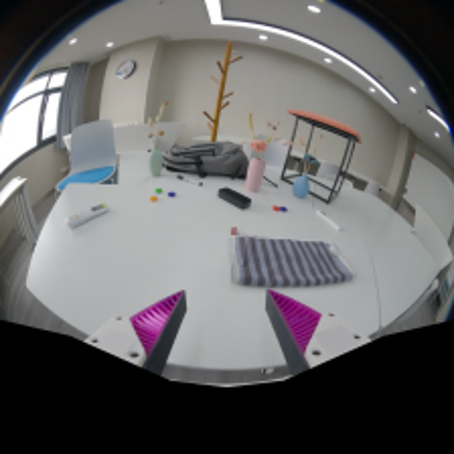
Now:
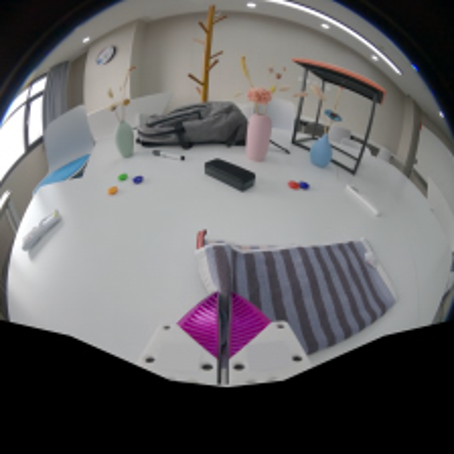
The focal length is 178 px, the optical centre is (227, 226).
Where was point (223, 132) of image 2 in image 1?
[230, 168]
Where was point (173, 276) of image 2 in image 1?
[205, 246]
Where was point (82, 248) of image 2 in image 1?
[137, 229]
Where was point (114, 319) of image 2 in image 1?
[169, 265]
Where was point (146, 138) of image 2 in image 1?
[171, 164]
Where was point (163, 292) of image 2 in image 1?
[199, 253]
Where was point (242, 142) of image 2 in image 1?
[242, 177]
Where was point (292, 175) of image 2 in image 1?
[277, 202]
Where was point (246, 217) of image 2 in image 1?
[244, 223]
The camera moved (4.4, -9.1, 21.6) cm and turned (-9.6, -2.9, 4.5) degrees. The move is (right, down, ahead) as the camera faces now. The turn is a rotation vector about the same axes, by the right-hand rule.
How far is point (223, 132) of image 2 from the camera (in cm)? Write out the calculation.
Same point in image 1: (230, 168)
Lens distortion: too large to triangulate
Estimated depth ≈ 59.2 cm
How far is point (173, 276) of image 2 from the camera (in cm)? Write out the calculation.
Same point in image 1: (205, 246)
Lens distortion: small
Without the rotation = (205, 246) rotated by (9.6, 2.9, -4.5) degrees = (215, 217)
Shift in y = 217 - 276 = -59 px
Pixels from centre = 217 - 226 = -9 px
Depth = (focal length × move down - pixels from centre × move ahead) / shift = (178 × (-9.1) - (-9) × 21.6) / (-59) = (-1619.8 - (-194.4)) / (-59) = -1425.4 / (-59) = 24.2 cm
